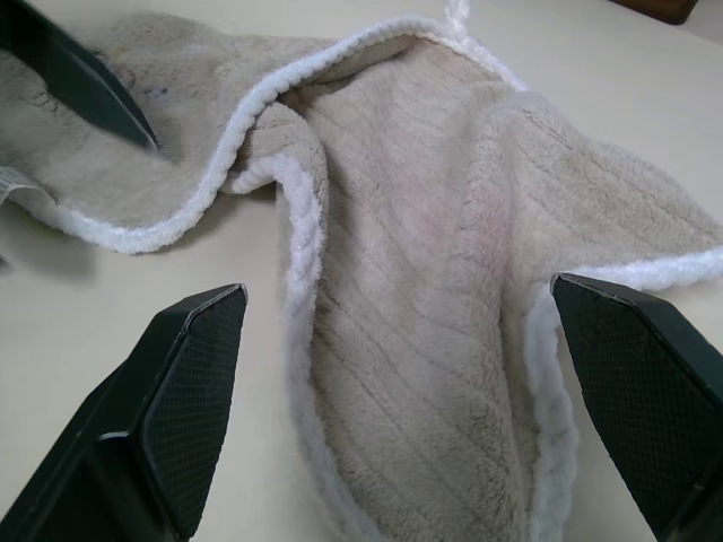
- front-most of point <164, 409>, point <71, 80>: Point <164, 409>
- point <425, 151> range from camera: 18 centimeters
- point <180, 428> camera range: 6 centimeters
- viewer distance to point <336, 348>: 13 centimeters
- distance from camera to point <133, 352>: 7 centimeters
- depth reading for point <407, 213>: 17 centimeters
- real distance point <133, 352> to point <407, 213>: 12 centimeters
